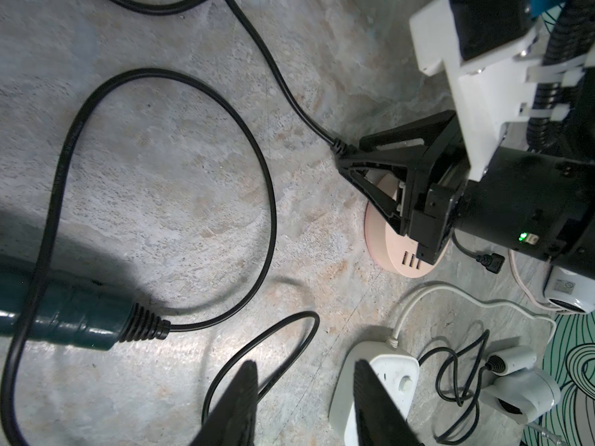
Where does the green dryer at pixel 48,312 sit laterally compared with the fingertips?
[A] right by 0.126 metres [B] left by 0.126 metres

[B] left by 0.126 metres

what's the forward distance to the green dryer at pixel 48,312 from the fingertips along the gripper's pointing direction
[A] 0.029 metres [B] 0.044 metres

[A] 0.029 metres

